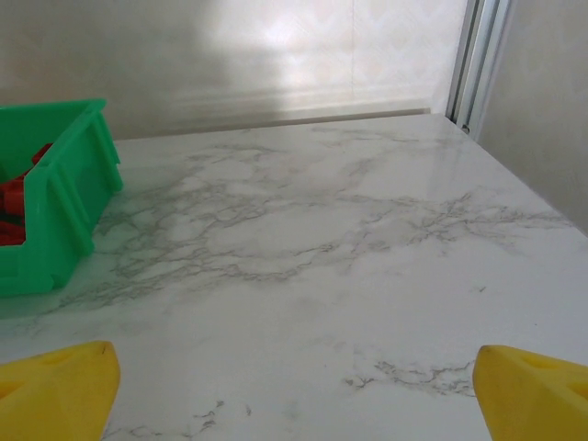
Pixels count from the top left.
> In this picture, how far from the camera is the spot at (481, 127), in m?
0.471
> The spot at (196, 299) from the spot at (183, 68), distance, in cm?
30.8
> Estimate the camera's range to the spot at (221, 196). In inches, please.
13.1
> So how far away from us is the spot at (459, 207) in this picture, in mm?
306
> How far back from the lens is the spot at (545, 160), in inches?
14.3
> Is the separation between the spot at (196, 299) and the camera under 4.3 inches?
no
